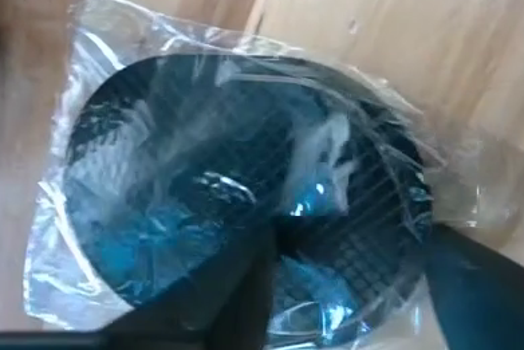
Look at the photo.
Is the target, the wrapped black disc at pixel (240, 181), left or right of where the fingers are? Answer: Easy: left.
